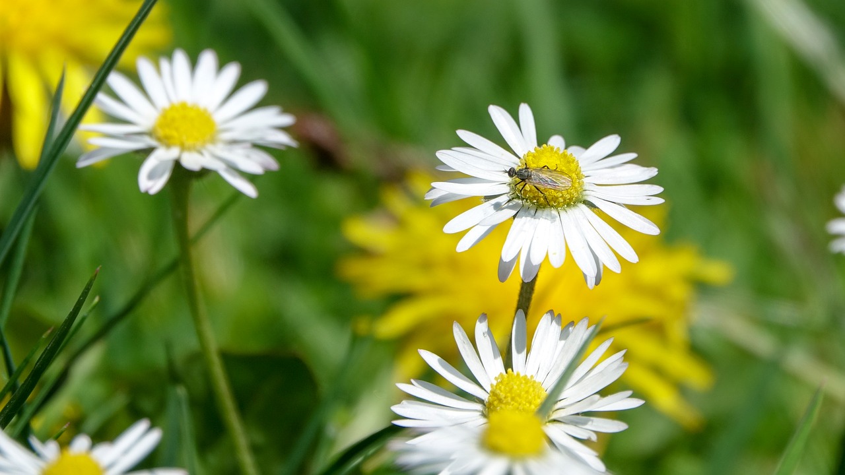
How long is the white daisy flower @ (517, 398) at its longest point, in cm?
2.0 centimeters.
